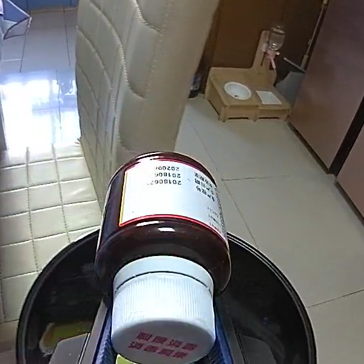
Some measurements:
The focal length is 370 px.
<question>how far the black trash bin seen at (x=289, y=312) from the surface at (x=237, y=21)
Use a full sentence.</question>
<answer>The segment joining the black trash bin seen at (x=289, y=312) and the surface at (x=237, y=21) has a length of 1.68 metres.</answer>
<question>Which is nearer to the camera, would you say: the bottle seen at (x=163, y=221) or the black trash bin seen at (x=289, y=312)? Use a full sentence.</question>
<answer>From the camera's viewpoint, the closer of the bottle seen at (x=163, y=221) and the black trash bin seen at (x=289, y=312) is the bottle.</answer>
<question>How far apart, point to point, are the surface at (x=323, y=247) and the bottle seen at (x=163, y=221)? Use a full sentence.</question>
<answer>The bottle seen at (x=163, y=221) lies at a distance from the surface at (x=323, y=247) of about 1.30 metres.</answer>
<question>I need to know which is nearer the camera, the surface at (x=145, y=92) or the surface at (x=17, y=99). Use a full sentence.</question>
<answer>In the depth comparison of the surface at (x=145, y=92) and the surface at (x=17, y=99), the closer one is the surface at (x=145, y=92).</answer>
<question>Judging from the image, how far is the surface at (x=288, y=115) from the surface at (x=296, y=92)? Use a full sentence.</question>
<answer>The real-world distance between the surface at (x=288, y=115) and the surface at (x=296, y=92) is approximately 0.13 metres.</answer>
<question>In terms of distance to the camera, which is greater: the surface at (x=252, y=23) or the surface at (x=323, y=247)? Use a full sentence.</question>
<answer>Out of the surface at (x=252, y=23) and the surface at (x=323, y=247), the one further from the camera is the surface at (x=252, y=23).</answer>
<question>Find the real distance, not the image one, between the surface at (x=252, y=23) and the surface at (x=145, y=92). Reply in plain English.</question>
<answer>Straight-line distance, the surface at (x=252, y=23) to the surface at (x=145, y=92): 1.62 metres.</answer>
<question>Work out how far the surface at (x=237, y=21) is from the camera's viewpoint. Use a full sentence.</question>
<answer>The picture puts the surface at (x=237, y=21) at a depth of 1.70 metres.</answer>
